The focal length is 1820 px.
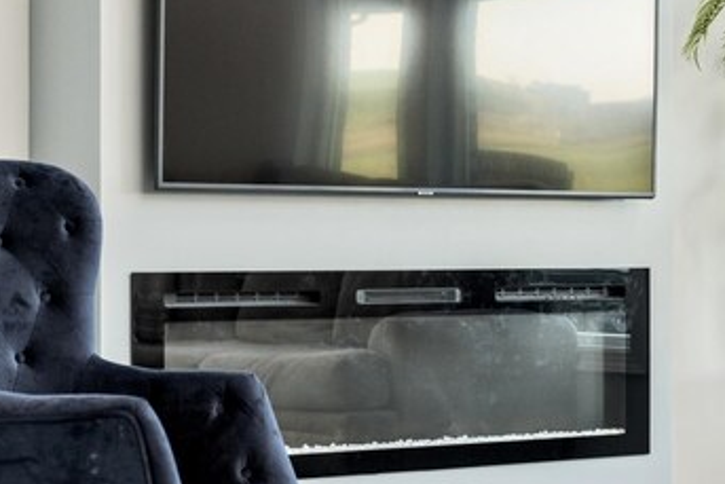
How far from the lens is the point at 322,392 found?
174 inches

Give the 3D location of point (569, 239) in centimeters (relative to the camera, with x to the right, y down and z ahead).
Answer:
(54, -1, 475)

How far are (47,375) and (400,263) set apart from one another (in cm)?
122

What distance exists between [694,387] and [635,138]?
39.1 inches

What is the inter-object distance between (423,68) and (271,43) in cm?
42

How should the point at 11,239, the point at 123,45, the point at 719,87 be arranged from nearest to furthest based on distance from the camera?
1. the point at 11,239
2. the point at 123,45
3. the point at 719,87

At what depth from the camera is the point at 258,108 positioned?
14.0 feet

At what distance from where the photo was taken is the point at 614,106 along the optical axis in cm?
476

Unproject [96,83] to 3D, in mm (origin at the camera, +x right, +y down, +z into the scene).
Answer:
(-603, -359, 4163)

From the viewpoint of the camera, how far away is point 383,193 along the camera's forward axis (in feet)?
14.6

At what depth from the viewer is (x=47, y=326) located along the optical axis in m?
3.53

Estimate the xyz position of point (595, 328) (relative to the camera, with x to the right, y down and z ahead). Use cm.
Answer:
(62, 23, 481)

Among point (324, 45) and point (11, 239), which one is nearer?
point (11, 239)

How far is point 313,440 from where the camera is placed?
4.41 metres

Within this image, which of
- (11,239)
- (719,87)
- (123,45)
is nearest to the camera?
(11,239)

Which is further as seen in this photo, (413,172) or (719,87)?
(719,87)

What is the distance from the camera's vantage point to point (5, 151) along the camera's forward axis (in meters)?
4.42

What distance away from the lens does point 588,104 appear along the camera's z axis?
472 cm

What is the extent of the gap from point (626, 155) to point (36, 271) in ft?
6.04

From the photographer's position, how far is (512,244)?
466cm

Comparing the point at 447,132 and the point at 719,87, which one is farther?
the point at 719,87

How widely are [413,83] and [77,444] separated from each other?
71.7 inches

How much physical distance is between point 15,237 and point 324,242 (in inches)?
41.8
